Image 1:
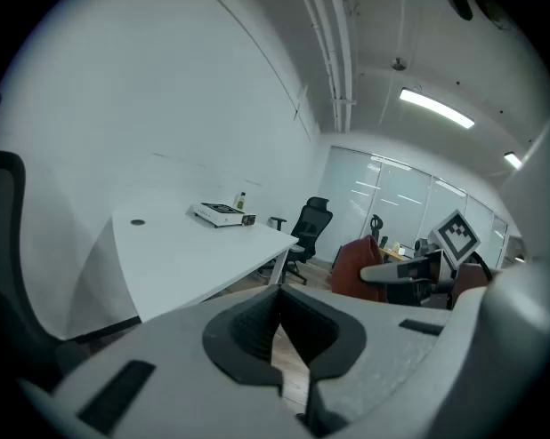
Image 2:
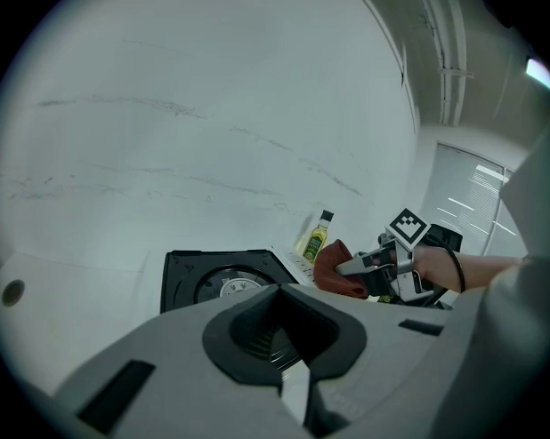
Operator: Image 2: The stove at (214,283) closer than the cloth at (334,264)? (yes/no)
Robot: Yes
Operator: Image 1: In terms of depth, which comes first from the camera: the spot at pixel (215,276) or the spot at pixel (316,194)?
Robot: spot at pixel (215,276)
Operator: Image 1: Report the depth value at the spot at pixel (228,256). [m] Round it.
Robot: 0.47
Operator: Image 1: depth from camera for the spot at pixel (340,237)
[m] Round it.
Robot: 2.60
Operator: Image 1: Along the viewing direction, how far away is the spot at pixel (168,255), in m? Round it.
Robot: 0.35
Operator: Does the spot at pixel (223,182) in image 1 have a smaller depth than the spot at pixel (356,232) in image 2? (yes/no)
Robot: No
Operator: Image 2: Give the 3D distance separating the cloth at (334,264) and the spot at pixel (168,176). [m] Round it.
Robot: 0.35
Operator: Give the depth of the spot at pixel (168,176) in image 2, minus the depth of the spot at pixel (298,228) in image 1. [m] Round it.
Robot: -1.71
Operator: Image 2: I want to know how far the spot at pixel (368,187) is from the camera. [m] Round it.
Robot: 0.60
